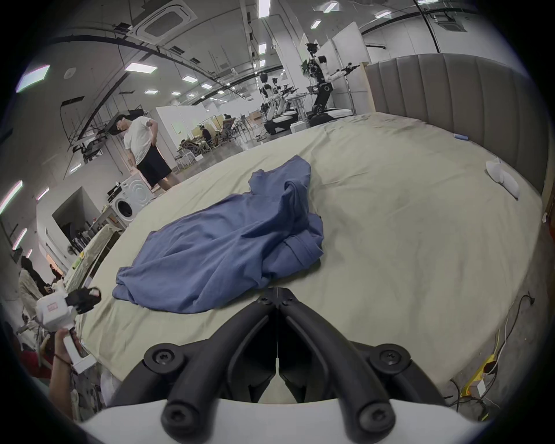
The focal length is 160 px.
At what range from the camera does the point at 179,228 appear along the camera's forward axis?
16.86 inches

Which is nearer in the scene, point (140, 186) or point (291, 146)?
point (291, 146)

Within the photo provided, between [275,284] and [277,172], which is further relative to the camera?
[277,172]

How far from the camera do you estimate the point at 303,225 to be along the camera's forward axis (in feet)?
0.767

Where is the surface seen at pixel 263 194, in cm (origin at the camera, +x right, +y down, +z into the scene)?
(-3.3, -6.5, 38.2)

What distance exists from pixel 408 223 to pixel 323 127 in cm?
82.5

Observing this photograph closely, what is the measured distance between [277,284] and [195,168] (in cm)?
536.3

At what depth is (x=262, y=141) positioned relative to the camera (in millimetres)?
3660

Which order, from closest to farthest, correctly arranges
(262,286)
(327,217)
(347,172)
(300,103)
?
(262,286), (327,217), (347,172), (300,103)

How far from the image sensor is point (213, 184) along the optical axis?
64.8cm

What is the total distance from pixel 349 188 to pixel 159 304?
434mm

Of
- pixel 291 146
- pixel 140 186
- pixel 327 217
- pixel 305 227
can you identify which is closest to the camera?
pixel 305 227

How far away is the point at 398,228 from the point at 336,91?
4.208m

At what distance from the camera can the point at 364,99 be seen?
6.873 feet

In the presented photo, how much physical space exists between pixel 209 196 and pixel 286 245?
43.0cm

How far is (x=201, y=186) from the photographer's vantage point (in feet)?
2.320

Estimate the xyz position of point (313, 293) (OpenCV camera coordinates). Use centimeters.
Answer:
(4.2, 8.4, 17.9)

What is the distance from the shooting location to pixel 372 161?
0.354 m

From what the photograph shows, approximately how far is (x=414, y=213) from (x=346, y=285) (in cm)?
16.5

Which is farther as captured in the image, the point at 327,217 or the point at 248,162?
the point at 248,162

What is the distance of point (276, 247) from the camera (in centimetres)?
22.3

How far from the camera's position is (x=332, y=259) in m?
0.205

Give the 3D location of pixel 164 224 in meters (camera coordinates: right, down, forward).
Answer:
(-0.424, 0.009, 0.526)
